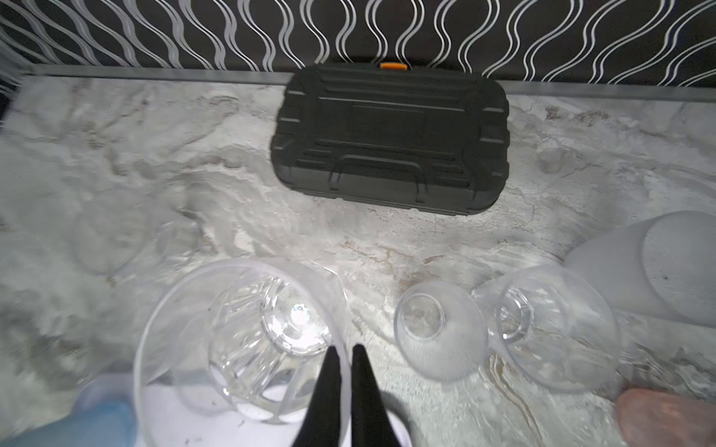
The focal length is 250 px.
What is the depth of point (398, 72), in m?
0.283
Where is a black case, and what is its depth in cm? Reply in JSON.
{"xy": [399, 138], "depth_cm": 26.4}
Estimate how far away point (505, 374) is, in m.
0.259
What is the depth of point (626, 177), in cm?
29.5
